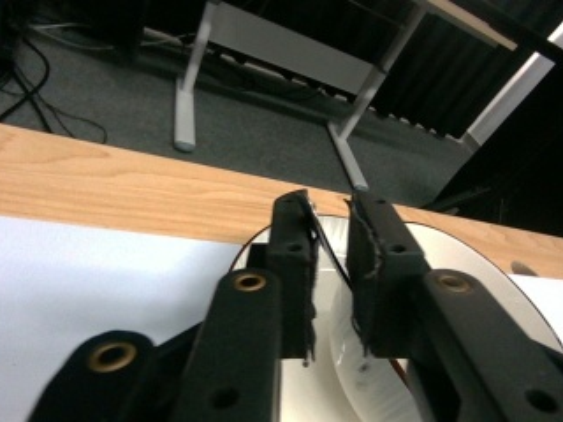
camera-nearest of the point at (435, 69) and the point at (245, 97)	the point at (245, 97)
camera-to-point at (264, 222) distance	0.29 m
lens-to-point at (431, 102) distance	2.38 m
